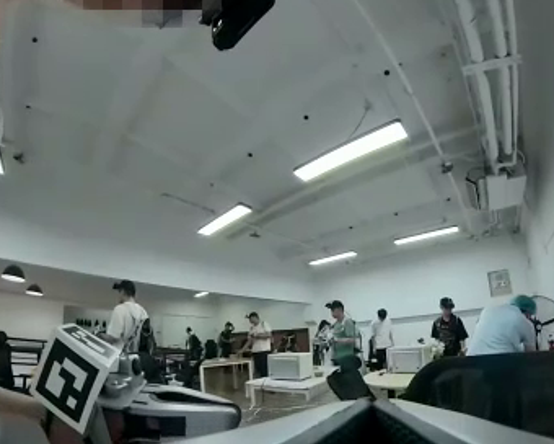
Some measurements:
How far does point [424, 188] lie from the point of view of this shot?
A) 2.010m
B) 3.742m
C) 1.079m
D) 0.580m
B)
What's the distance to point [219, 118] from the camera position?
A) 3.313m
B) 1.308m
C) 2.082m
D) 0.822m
A)
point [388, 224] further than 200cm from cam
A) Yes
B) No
A)
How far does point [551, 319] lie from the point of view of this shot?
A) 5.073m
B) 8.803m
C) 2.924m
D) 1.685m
D)
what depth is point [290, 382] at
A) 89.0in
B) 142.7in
A)
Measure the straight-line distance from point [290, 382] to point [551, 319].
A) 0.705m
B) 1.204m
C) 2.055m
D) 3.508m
D)
